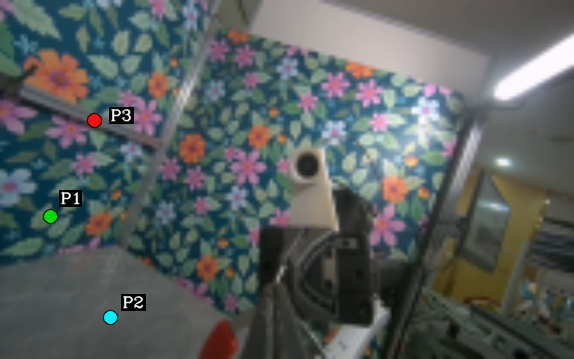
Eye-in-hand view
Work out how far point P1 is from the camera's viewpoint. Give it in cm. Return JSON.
{"value_cm": 56.4}
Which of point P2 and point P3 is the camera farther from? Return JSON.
{"value": "point P3"}
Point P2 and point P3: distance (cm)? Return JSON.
{"value_cm": 48.5}
